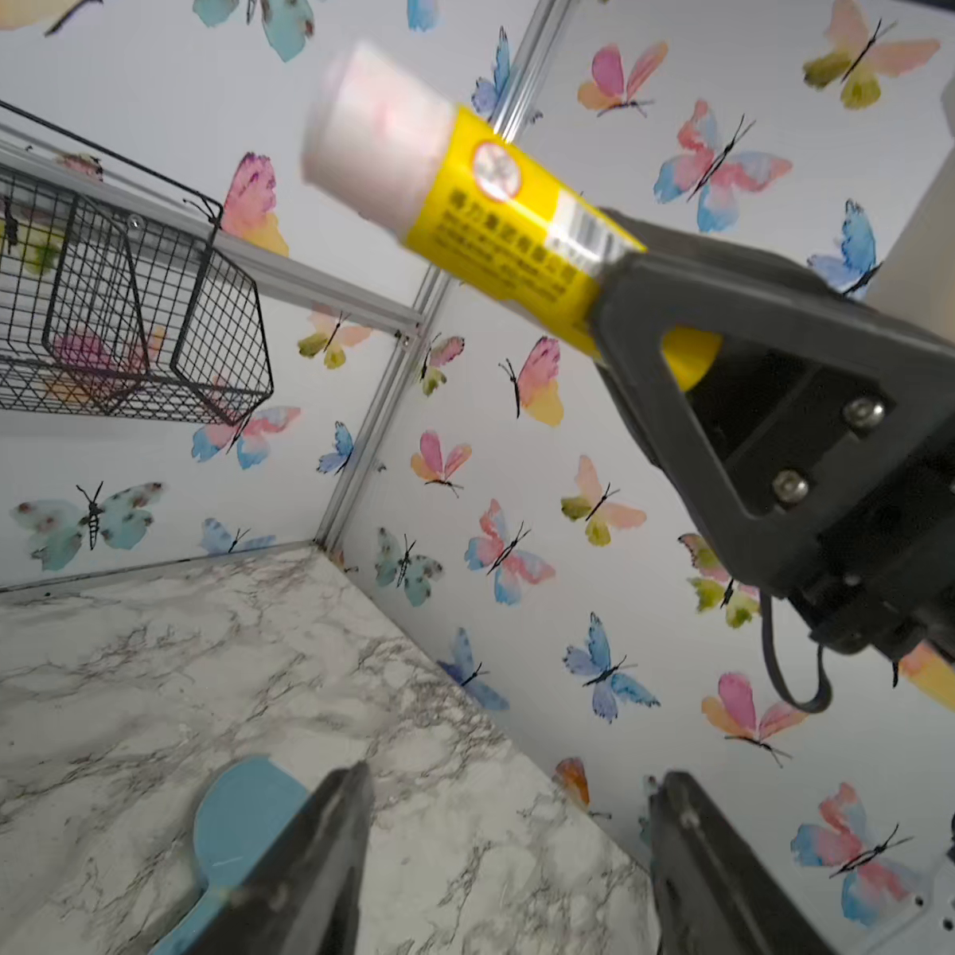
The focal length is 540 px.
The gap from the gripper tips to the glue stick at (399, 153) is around 0.098 meters.
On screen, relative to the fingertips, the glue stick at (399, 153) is higher.
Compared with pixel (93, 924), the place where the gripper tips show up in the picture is higher.
